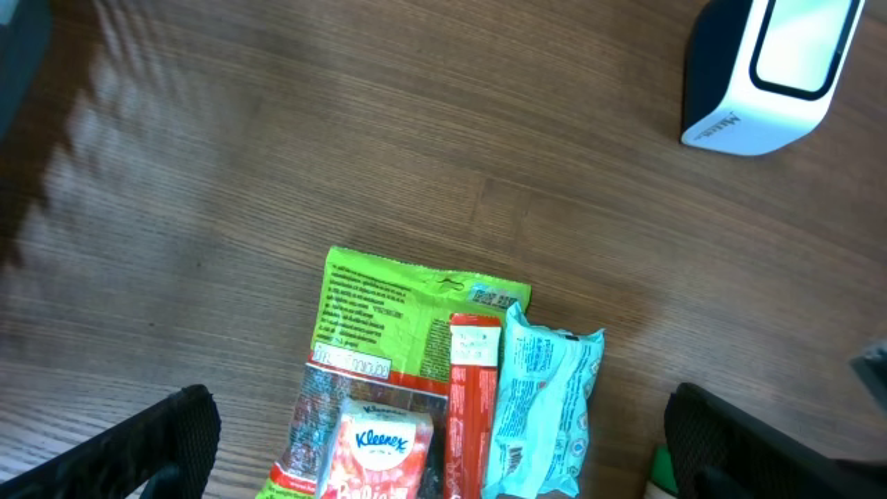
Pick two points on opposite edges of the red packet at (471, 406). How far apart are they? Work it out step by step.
Physical span ~ 2.8 cm
Edges: (450, 406), (494, 407)
Span in pixels = sqrt((494 - 450)**2 + (407 - 406)**2) = 44 px
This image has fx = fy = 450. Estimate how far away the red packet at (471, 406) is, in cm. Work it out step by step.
Depth = focal length * physical span / span in pixels = 450 * 2.8 / 44 = 28.6 cm
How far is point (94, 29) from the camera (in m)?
0.28
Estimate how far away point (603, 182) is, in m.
0.35
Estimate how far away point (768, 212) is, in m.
0.39
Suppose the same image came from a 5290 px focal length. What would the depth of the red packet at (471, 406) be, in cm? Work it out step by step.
Depth = focal length * physical span / span in pixels = 5290 * 2.8 / 44 = 336.6 cm
